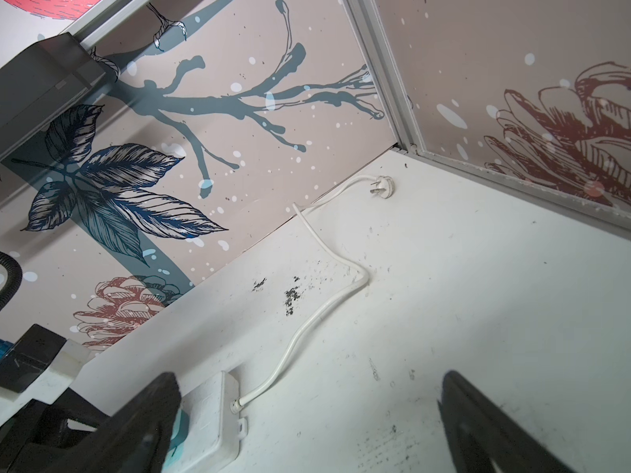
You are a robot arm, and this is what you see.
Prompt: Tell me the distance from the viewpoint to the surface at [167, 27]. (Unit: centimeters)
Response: Its depth is about 42.8 centimetres.

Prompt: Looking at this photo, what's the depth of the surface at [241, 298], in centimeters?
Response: Depth: 44.3 centimetres.

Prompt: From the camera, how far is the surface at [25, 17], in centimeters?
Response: It's 38.9 centimetres away.

